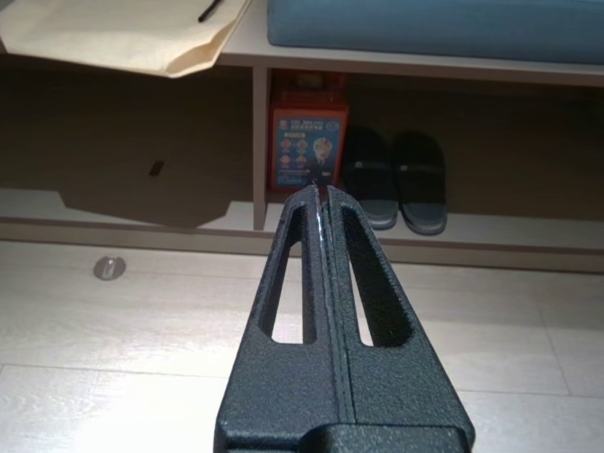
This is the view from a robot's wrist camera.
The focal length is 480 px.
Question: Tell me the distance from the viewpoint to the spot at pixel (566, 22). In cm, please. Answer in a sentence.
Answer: The spot at pixel (566, 22) sits about 60.8 cm away.

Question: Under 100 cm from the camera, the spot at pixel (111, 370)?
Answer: Yes.

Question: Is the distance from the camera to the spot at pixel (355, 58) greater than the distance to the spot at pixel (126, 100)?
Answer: No.

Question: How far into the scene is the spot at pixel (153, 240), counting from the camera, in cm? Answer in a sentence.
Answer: Its depth is about 88.9 cm.

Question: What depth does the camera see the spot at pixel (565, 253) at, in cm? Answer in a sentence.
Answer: That's 90.8 cm.

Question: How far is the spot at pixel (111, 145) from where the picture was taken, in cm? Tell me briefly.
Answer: Approximately 98.9 cm.

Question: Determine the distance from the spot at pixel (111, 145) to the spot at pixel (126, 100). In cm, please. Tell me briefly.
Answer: 15.3 cm or so.

